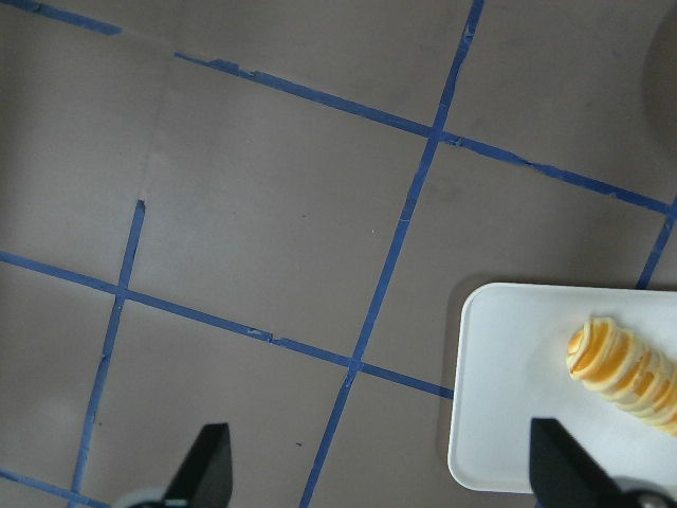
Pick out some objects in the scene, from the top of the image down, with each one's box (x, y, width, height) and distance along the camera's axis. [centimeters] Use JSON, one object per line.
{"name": "white rectangular tray", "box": [449, 284, 228, 212], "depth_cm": 48.4}
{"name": "yellow and white roll", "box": [566, 318, 111, 118], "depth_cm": 44.0}

